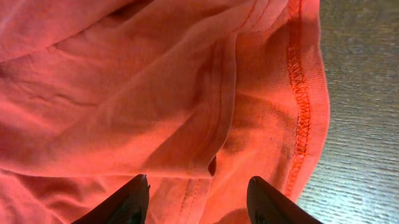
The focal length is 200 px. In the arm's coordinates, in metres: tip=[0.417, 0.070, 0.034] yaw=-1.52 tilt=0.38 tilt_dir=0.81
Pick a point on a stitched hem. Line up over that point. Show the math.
Stitched hem: at (299, 81)
Going straight down, the gripper lands at: (213, 155)
Gap right in the image ≈ 0.049 m
Gap up in the image ≈ 0.049 m
Image right, in the arm's axes = (cos(yaw), sin(yaw)) = (cos(-1.52), sin(-1.52)) = (0.051, -0.999)
Image up, in the arm's axes = (-sin(yaw), cos(yaw)) = (0.999, 0.051)
Move = gap right × image right + gap up × image up = 0.049 × (0.051, -0.999) + 0.049 × (0.999, 0.051) = (0.051, -0.046) m
Target = tip + move = (0.417, 0.070) + (0.051, -0.046) = (0.468, 0.024) m
Distance to move = √(0.051² + (-0.046)²) = 0.069 m
Already lined up (within 0.02 m)? 0.069 ≥ 0.02, so no
